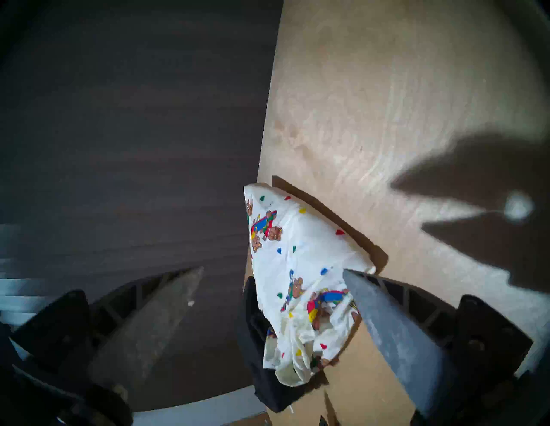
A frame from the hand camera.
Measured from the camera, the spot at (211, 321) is 173.6 cm away.
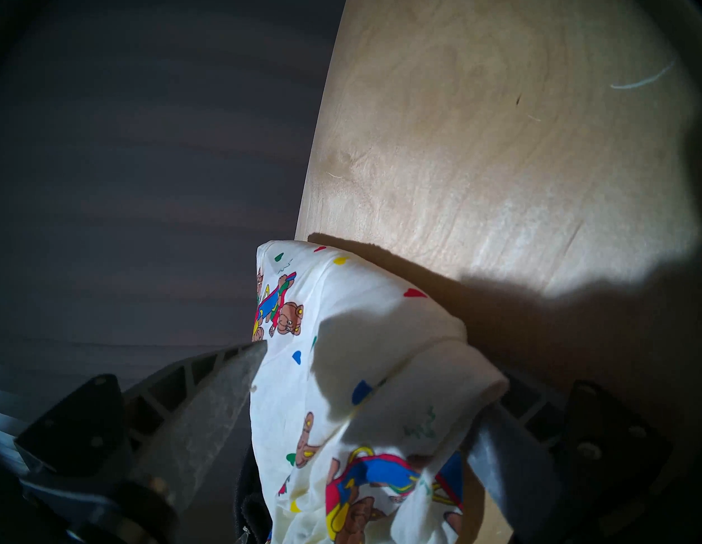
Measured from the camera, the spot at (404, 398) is 7.6 cm away.
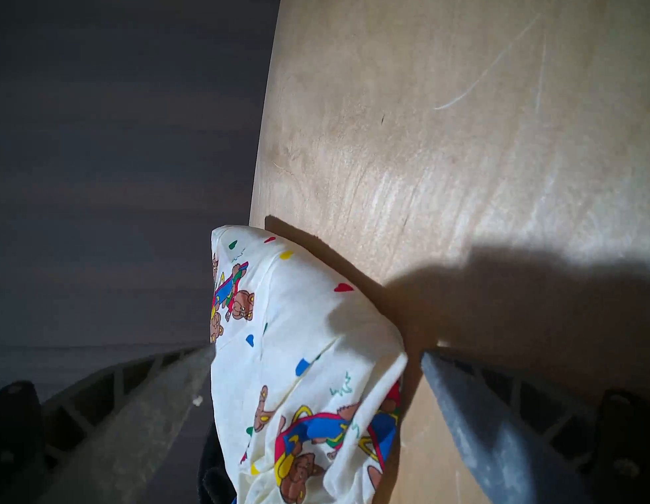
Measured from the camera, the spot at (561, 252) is 7.7 cm away.
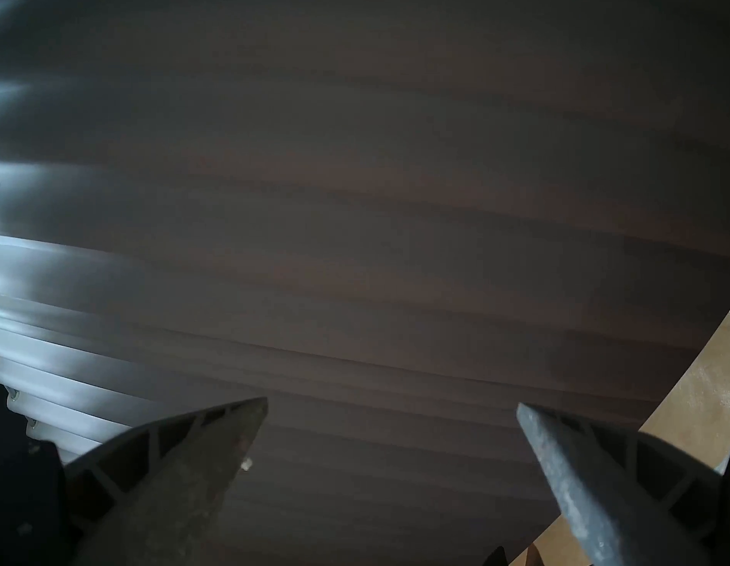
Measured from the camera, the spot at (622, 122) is 61.1 cm away.
